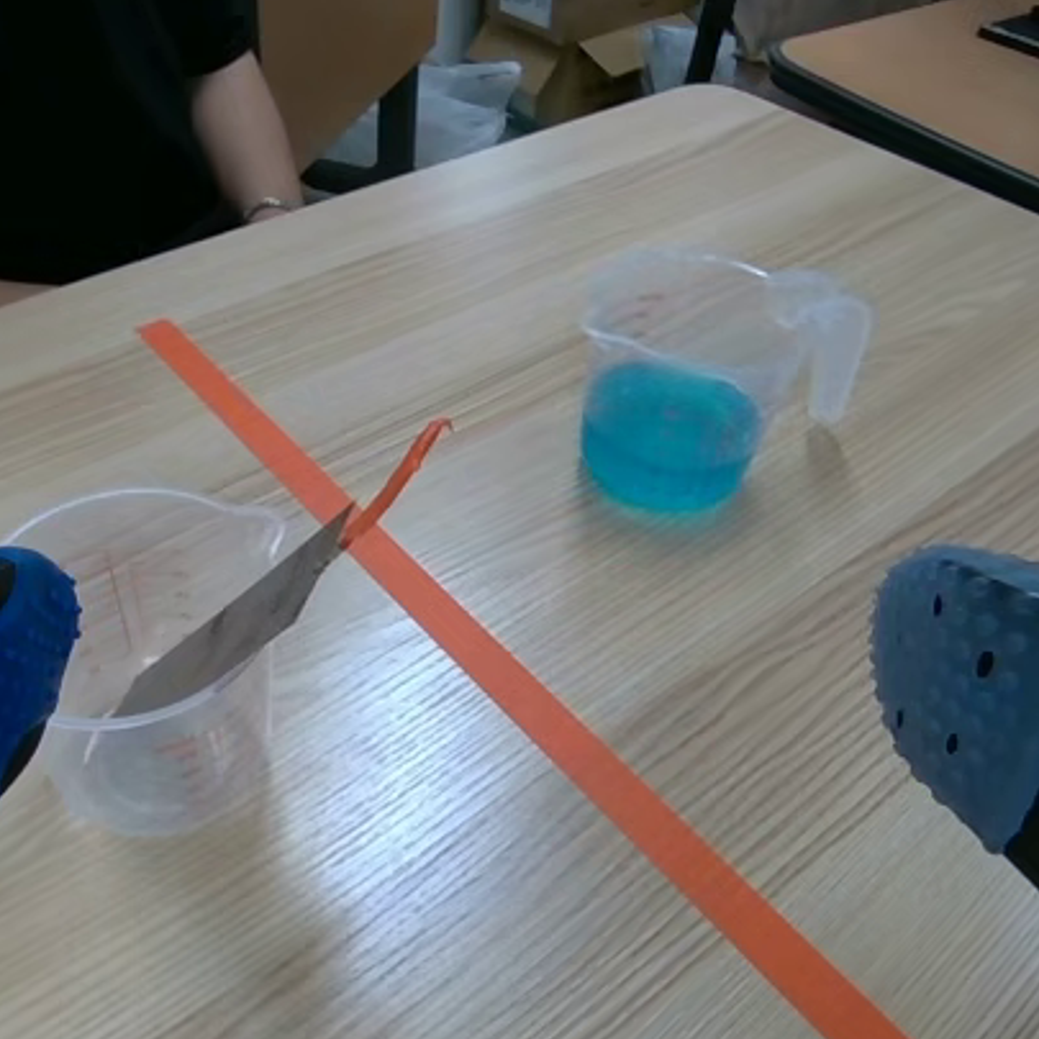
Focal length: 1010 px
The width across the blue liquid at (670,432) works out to 7.3 centimeters.
